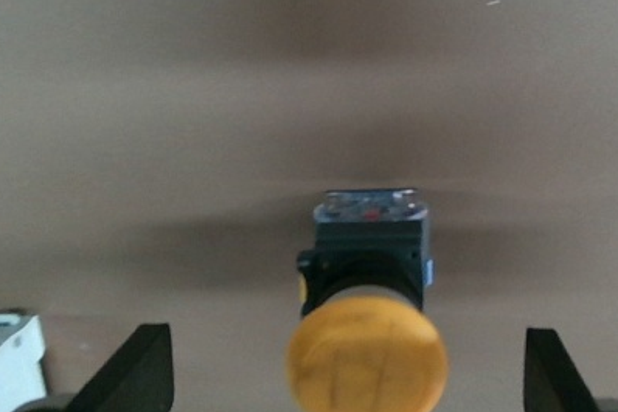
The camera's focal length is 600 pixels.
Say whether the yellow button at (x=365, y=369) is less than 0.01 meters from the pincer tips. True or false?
False.

